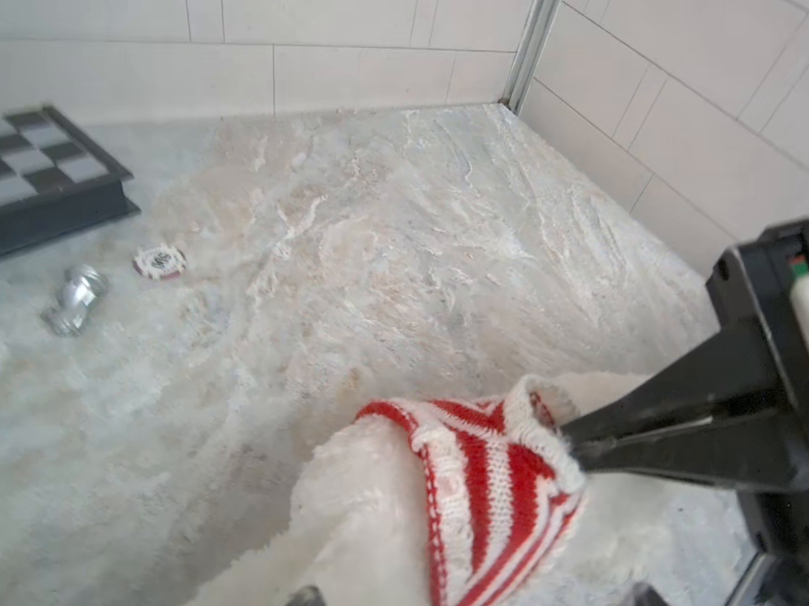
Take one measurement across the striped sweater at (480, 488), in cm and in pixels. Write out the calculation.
Physical span ≈ 5.0 cm
Edge pixels: (426, 510), (570, 452)
Apparent span = sqrt((570 - 426)^2 + (510 - 452)^2) = 155 px
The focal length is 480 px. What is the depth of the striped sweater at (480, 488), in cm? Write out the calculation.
Depth = focal length * physical span / apparent span = 480 * 5.0 / 155 = 15.5 cm
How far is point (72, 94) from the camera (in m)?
0.516
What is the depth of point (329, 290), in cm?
47.4
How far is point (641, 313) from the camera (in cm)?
60.8
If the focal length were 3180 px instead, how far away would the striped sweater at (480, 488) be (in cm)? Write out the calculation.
Depth = focal length * physical span / apparent span = 3180 * 5.0 / 155 = 102.6 cm
